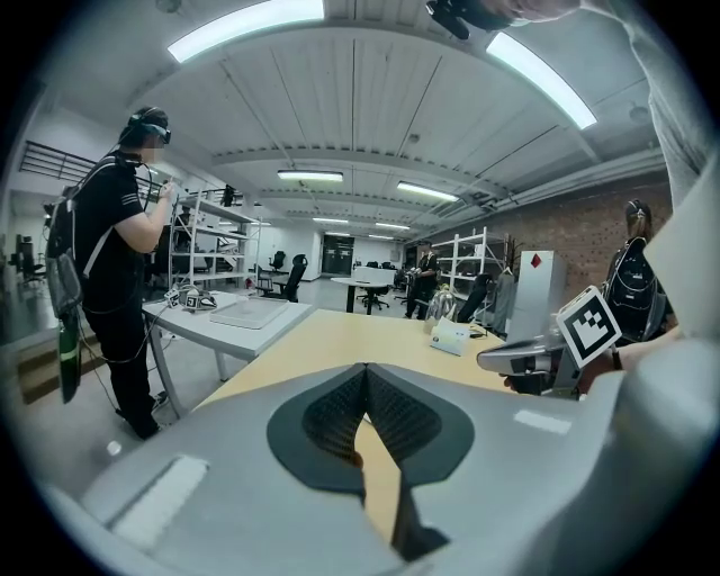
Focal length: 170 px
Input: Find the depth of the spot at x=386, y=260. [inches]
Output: 212.4 inches
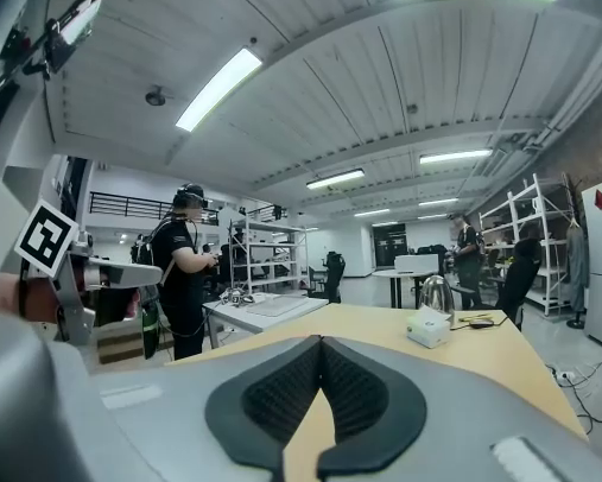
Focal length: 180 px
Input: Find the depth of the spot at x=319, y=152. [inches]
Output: 114.7 inches
